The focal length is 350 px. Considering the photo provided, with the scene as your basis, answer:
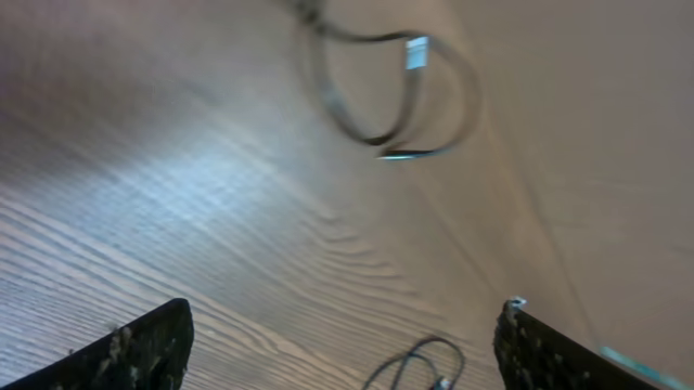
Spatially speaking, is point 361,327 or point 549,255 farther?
point 549,255

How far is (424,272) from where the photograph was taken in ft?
1.473

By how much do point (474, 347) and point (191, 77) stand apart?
0.558 metres

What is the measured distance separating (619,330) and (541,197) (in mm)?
555

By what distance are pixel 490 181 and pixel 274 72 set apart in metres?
0.349

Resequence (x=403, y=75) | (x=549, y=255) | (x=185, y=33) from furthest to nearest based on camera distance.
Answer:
(x=549, y=255), (x=403, y=75), (x=185, y=33)

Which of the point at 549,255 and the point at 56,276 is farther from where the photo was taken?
the point at 549,255

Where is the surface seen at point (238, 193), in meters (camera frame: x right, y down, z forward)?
(-0.088, -0.002, 0.283)

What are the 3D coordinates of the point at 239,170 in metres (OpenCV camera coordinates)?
(-0.087, -0.020, 0.280)

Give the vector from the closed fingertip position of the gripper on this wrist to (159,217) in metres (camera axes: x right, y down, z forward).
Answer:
(-0.134, -0.018, 0.156)

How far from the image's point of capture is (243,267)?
0.298 m

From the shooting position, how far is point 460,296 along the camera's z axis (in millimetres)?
512

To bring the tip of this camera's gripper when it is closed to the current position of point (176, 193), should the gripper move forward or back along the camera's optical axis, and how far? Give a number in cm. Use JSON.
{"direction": "forward", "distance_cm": 15.9}

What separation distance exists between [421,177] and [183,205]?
258 mm

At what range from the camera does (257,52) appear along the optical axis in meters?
0.271

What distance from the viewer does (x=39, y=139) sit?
8.04 inches

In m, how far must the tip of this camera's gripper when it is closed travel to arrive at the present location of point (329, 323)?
0.290

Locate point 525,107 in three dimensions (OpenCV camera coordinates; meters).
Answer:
(0.224, -0.111, 0.442)

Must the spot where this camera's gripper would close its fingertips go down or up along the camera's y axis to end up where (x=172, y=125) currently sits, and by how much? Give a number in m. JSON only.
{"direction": "up", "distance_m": 0.083}

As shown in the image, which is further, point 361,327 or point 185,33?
point 361,327

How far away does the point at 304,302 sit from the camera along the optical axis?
1.128 feet

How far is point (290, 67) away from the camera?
0.949ft

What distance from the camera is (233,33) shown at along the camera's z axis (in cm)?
25.8

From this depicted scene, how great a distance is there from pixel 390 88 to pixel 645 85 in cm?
23.9

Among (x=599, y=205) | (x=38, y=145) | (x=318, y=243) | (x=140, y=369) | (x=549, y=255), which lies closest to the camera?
(x=140, y=369)

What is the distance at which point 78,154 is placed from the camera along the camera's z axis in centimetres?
21.7

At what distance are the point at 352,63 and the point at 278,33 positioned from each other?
7.6cm
